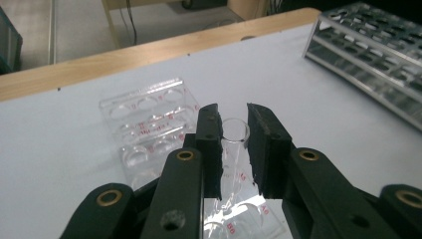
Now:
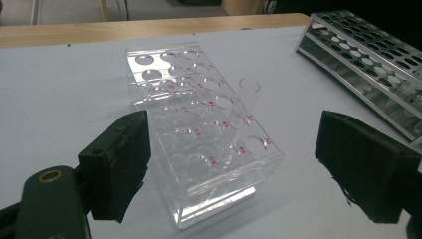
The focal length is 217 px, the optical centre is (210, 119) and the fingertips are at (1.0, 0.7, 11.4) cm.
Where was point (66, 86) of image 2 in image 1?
[54, 138]
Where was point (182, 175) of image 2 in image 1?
out of view
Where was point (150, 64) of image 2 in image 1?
[127, 115]
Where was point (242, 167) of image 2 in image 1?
out of view
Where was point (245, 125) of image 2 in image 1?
[236, 188]
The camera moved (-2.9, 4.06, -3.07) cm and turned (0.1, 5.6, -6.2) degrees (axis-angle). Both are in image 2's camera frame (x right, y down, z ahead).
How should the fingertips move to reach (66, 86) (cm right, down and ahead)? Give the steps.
Same point in image 1: (54, 138)
Lens distortion: small
Corrected for the turn = (54, 138) rotated by (-0.1, -5.6, 6.2) degrees = (18, 120)
Parallax in x = 18 − 66 = -48 px
Pixels from centre = 18 − 210 = -192 px
Depth = (focal length × move right − pixels from centre × move ahead) / parallax = (217 × (-2.9) − (-192) × (-3.07)) / (-48) = (-629.3 − 589.44) / (-48) = -1218.74 / (-48) = 25.4 cm
Right of the camera ≈ -17.1 cm
Down from the camera ≈ -4.0 cm
From the fingertips = (right, down, depth) − fingertips = (-17.1, -4.0, 25.4) − (1.0, 0.7, 11.4) = (-18.1, -4.7, 14.0) cm
If I closed now, would that point be between the fingertips? no
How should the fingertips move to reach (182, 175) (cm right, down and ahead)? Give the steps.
Same point in image 1: out of view, so can't triangulate
Estimated depth ≈ 13.4 cm
Right of the camera = (x − centre x) × depth / focal length = (182 − 210) × 13.4 / 217 = -1.7 cm
Down from the camera = (y − centre y) × depth / focal length = (175 − 119) × 13.4 / 217 = 3.5 cm
From the fingertips = (right, down, depth) − fingertips = (-1.7, 3.5, 13.4) − (1.0, 0.7, 11.4) = (-2.7, 2.8, 2.0) cm
If I closed now, would that point be between the fingertips? no
